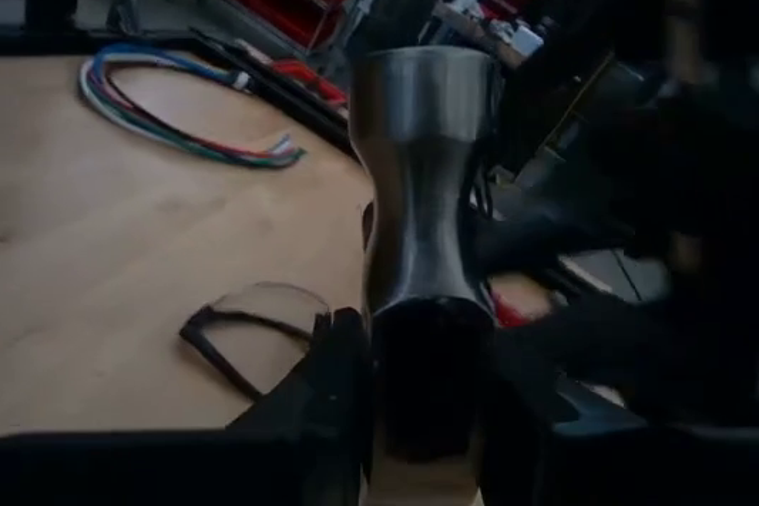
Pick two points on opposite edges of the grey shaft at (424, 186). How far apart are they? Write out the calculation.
Physical span ≈ 4.5 cm
Edge pixels: (424, 47), (424, 298)
Span in the image = 298 - 47 = 251 px
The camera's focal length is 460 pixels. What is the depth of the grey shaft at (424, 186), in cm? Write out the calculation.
Depth = focal length · physical span / span in the image = 460 · 4.5 / 251 = 8.2 cm
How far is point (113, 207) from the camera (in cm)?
30.1
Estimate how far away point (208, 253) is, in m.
0.317
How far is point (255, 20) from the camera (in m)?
3.293
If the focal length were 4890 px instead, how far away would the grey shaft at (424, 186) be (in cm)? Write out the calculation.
Depth = focal length · physical span / span in the image = 4890 · 4.5 / 251 = 87.7 cm
